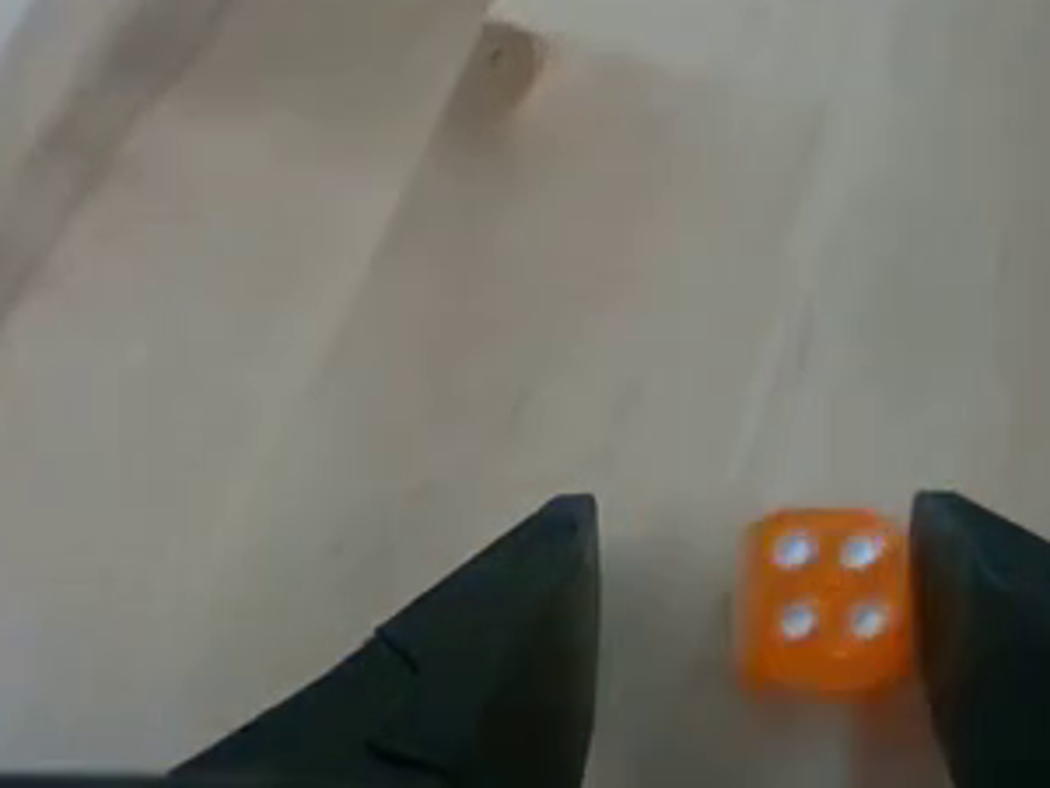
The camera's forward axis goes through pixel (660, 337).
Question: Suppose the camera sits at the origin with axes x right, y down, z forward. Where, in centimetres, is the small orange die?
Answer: (1.5, 2.5, 10.4)

